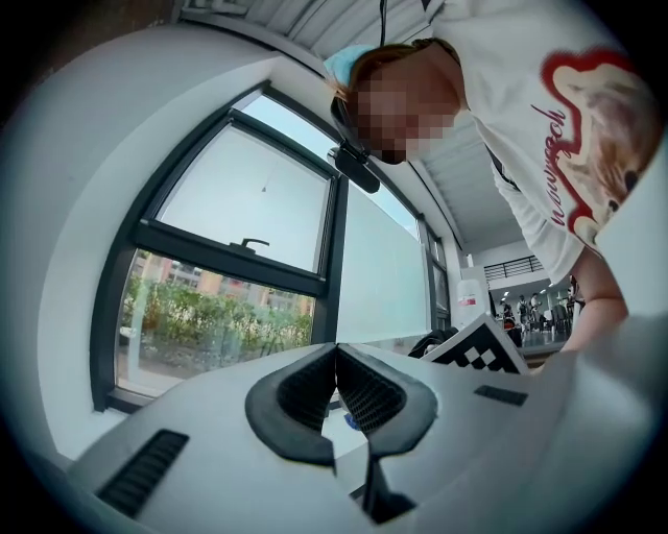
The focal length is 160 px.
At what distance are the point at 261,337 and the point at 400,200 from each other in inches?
90.84

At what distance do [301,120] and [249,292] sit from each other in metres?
1.552

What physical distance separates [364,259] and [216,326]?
1011 millimetres

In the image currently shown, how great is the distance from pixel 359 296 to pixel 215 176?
109.4 cm

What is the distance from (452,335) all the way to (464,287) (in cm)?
82.9

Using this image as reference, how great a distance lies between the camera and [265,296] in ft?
2.315

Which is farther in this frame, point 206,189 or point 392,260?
point 392,260

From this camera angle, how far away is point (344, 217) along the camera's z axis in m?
1.017

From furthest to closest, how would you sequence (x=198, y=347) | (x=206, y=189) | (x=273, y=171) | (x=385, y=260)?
(x=385, y=260) → (x=273, y=171) → (x=206, y=189) → (x=198, y=347)

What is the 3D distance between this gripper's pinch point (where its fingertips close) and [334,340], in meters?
0.714

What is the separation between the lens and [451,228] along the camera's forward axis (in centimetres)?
283.1

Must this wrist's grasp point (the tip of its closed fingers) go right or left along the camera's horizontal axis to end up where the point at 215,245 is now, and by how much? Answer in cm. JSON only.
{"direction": "left", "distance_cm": 48.2}

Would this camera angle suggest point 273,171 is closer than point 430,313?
Yes

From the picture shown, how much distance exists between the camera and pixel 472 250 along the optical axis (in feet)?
11.130

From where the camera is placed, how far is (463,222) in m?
2.879

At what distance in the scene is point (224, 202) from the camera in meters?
0.615

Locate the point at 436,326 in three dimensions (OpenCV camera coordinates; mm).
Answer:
(1331, 814, 1789)

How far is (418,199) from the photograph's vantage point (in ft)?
7.091

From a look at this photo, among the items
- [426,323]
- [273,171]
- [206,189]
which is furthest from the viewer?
[426,323]

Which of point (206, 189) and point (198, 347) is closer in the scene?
point (198, 347)

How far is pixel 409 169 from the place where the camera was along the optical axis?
169.2cm

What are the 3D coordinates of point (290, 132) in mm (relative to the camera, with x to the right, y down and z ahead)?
(-362, -1069, 1020)

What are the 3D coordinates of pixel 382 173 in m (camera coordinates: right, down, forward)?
(0.602, -1.184, 1.813)

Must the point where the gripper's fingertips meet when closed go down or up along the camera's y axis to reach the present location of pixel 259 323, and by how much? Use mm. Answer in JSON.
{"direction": "down", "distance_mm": 218}

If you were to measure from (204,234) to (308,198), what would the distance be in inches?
24.83

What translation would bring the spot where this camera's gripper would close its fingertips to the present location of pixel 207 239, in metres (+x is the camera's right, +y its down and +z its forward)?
(-0.515, -0.156, 0.406)

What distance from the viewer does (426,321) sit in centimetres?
179.0
